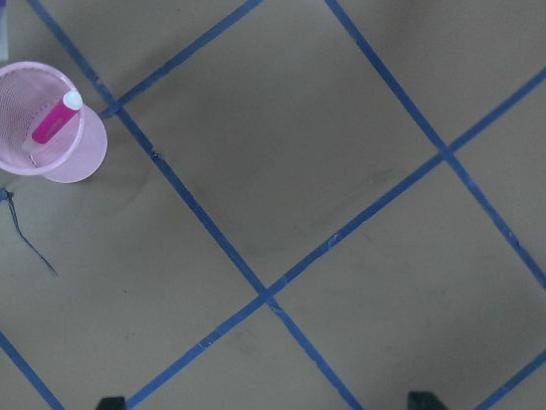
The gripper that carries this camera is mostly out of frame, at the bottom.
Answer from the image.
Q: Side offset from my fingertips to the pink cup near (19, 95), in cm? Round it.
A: 20 centimetres left.
